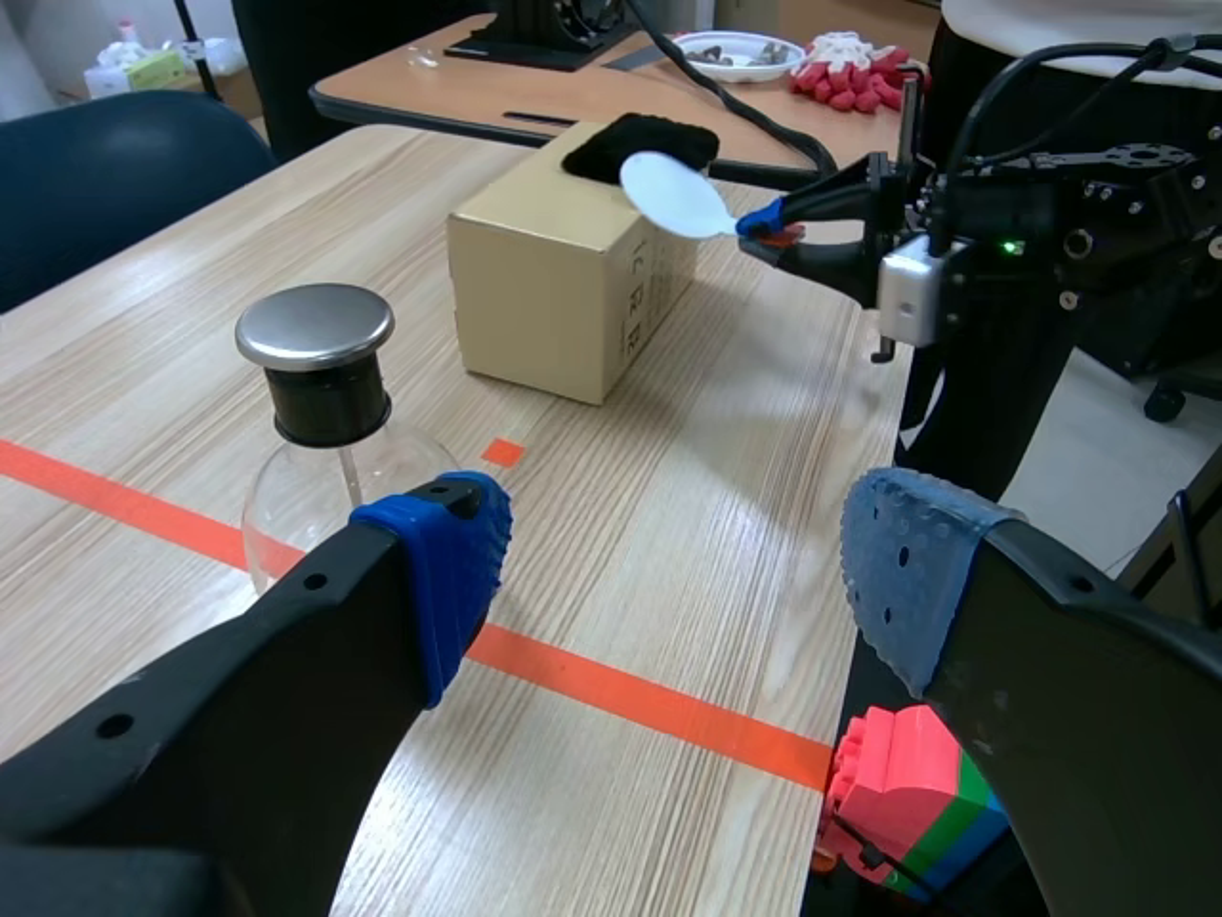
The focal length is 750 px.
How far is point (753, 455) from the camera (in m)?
0.43
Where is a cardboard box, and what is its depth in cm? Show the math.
Location: (566, 281)
Edges: (487, 188), (628, 366)
Span in pixels = √((628 − 487)² + (366 − 188)²) = 227 px
Actual span ≈ 13.3 cm
Depth = focal length × actual span / span in pixels = 750 × 13.3 / 227 = 43.9 cm
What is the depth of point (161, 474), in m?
0.41
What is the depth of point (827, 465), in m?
0.43
